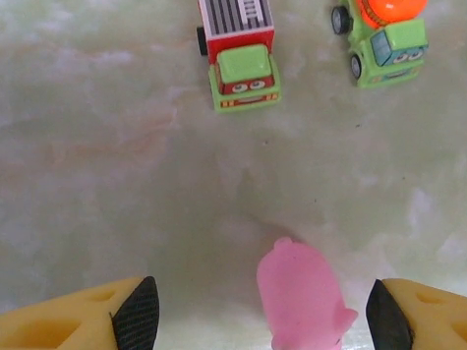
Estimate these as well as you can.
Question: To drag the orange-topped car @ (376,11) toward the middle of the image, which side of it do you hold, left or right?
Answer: Left

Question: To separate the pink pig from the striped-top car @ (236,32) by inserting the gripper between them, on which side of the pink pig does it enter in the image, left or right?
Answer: Left

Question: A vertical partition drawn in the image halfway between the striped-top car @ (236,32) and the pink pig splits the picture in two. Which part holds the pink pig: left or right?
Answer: Right

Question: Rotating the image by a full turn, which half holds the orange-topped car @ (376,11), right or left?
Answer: Right

